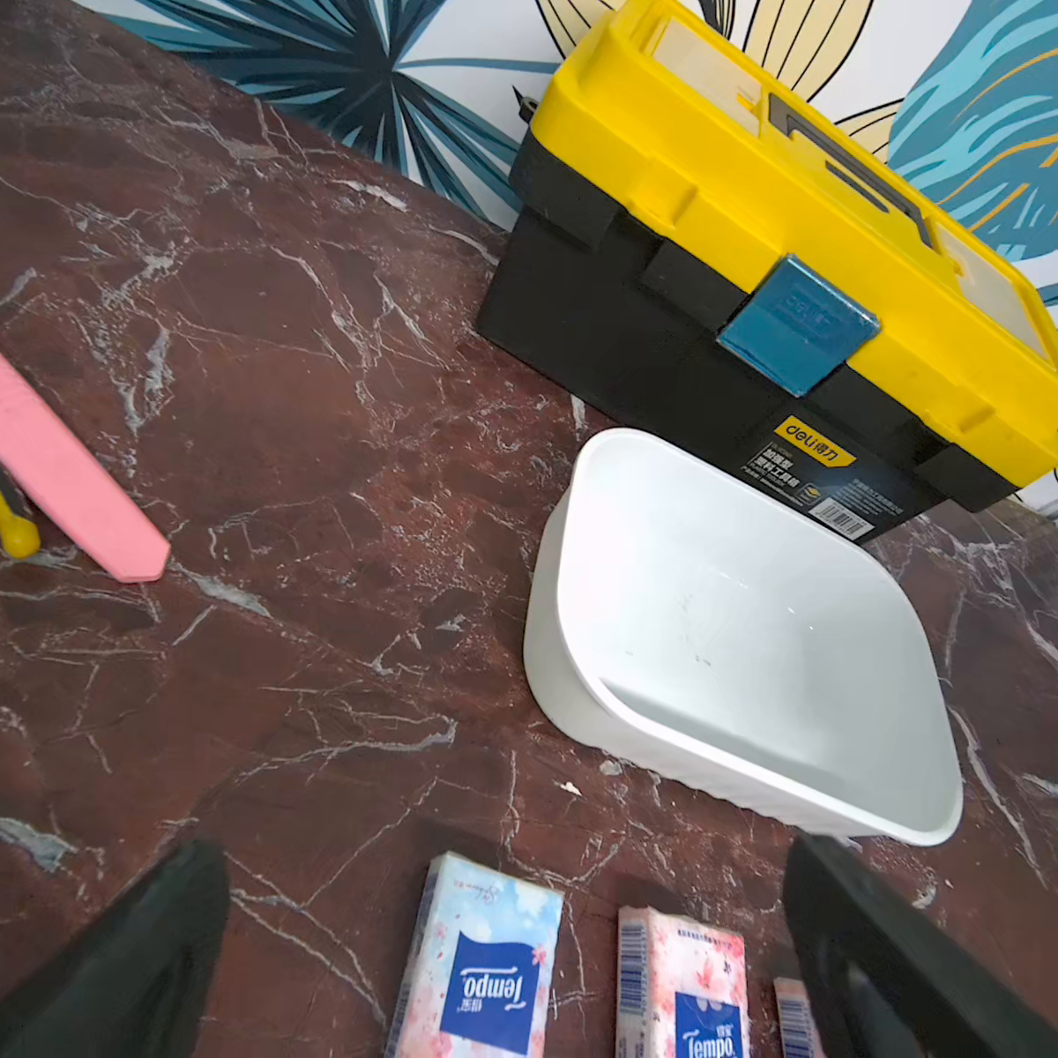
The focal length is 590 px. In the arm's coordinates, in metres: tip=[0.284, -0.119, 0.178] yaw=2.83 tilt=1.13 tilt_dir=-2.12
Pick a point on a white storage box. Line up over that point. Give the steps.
White storage box: at (726, 648)
Spot straight below the gripper: (298, 916)
Gap right in the picture ≈ 0.232 m
Gap up in the picture ≈ 0.138 m
Picture right, in the arm's axes = (cos(yaw), sin(yaw)) = (cos(2.83), sin(2.83)) = (-0.952, 0.307)
Picture up, in the arm's axes = (-sin(yaw), cos(yaw)) = (-0.307, -0.952)
Move = gap right × picture right + gap up × picture up = 0.232 × (-0.952, 0.307) + 0.138 × (-0.307, -0.952) = (-0.263, -0.060) m
New position = tip + move = (0.284, -0.119) + (-0.263, -0.060) = (0.021, -0.179) m
Length of the move = √((-0.263)² + (-0.060)²) = 0.270 m
Lined up to begin with (within 0.02 m)? 0.270 ≥ 0.02, so no
